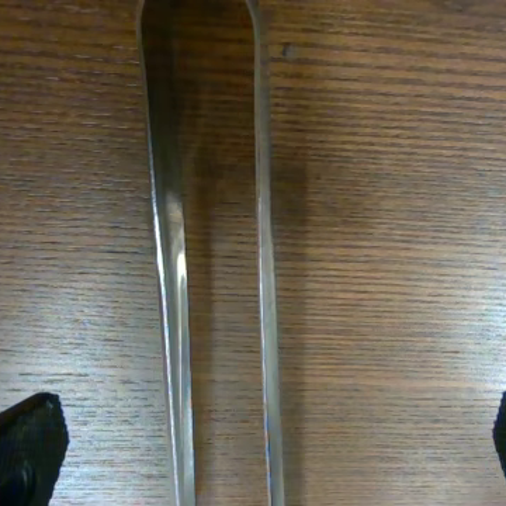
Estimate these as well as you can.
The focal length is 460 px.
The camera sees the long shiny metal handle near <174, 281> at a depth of 12.1 cm.
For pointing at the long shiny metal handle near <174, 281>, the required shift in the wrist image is up.
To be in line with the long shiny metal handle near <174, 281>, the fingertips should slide 2.8 cm left.
